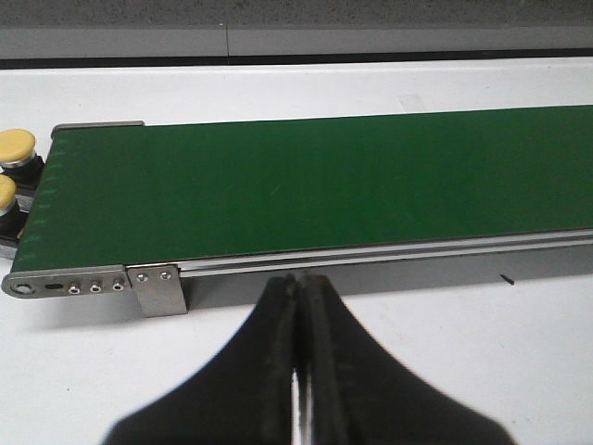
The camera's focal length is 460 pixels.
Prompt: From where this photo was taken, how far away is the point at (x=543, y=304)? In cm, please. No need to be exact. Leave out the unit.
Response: 40

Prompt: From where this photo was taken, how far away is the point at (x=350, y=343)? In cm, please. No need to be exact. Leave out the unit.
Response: 8

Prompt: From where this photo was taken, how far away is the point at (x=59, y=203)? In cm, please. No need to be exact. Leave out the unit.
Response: 35

